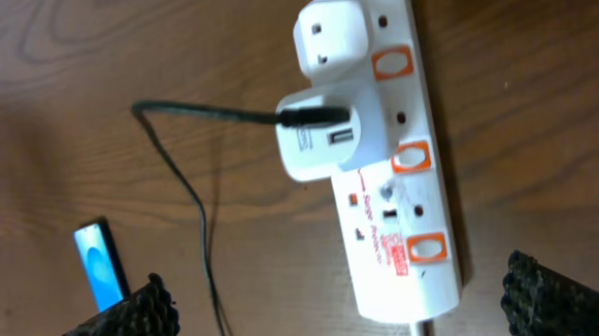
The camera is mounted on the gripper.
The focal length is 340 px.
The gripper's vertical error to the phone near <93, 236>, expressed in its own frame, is 16.3 centimeters down.
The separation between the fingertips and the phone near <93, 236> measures 42.3 centimeters.
